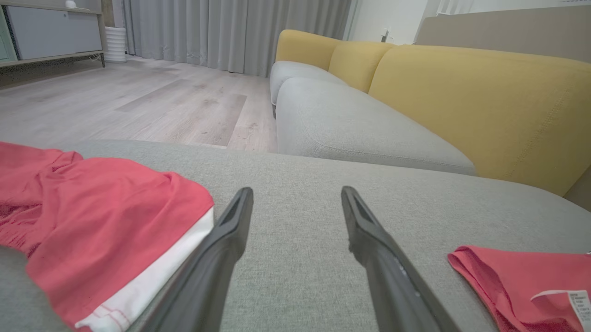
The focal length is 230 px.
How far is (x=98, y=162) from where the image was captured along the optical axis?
0.801 feet

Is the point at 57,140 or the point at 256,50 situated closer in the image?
the point at 57,140

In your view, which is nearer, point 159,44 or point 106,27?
point 106,27

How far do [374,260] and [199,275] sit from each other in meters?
0.054

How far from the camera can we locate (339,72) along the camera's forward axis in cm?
218.5

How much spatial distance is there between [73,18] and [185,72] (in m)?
1.078

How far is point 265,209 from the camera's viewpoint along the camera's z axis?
0.797 ft

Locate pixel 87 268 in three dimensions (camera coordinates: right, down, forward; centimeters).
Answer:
(-13.4, 5.9, 13.9)

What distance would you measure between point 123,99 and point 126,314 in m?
1.873

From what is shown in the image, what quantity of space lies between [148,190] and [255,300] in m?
0.132

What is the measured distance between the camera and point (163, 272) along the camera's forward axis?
16.1cm

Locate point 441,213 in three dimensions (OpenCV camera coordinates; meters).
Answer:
(0.192, 0.049, 0.293)

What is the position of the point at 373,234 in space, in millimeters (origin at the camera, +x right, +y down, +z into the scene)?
(26, 20, 77)

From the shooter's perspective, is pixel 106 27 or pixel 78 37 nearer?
pixel 78 37

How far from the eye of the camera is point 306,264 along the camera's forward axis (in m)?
0.192

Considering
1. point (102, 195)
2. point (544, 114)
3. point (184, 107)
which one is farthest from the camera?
point (184, 107)

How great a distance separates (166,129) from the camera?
1.244 metres

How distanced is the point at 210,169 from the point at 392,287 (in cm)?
28.1

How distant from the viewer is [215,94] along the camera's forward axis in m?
2.077

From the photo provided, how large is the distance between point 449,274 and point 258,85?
9.459 ft

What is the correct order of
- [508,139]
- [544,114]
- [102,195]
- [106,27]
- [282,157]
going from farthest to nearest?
1. [106,27]
2. [508,139]
3. [544,114]
4. [282,157]
5. [102,195]

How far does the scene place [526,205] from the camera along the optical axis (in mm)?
384

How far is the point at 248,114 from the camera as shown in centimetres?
173.3
